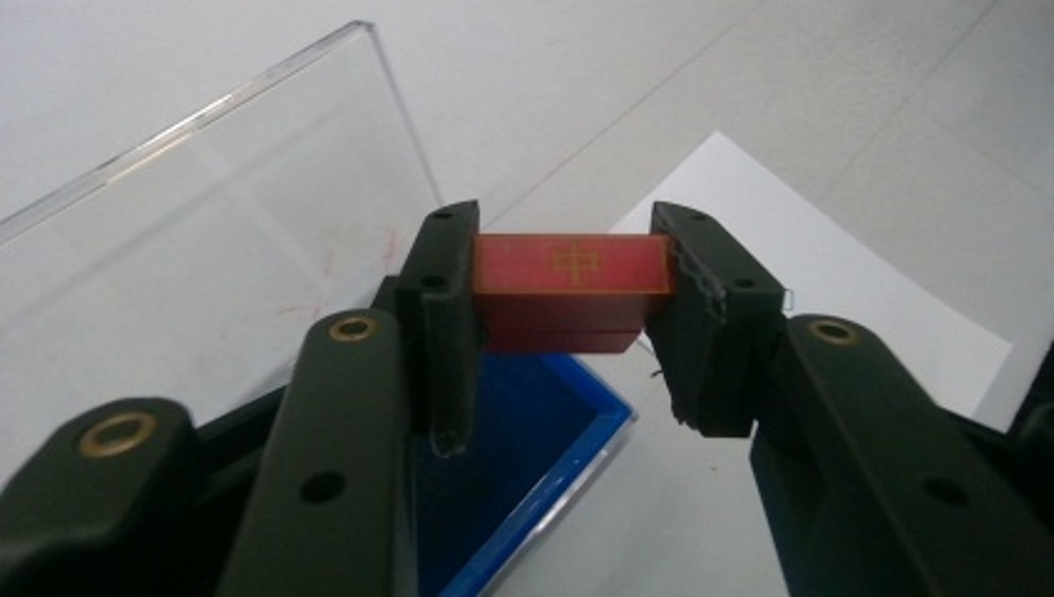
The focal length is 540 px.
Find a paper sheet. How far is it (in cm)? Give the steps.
Position in the image: (858, 287)
Endpoints: (664, 180), (1004, 360)
Size in the image = sqrt((1004 - 664)**2 + (360 - 180)**2) = 385 px
Actual size ~ 15.7 cm
Distance = focal length * actual size / size in the image = 540 * 15.7 / 385 = 22.0 cm
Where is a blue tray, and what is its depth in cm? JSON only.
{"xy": [535, 436], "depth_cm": 17.3}
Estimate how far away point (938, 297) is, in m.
0.228
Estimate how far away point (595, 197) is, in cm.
23.0
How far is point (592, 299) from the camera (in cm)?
9.9
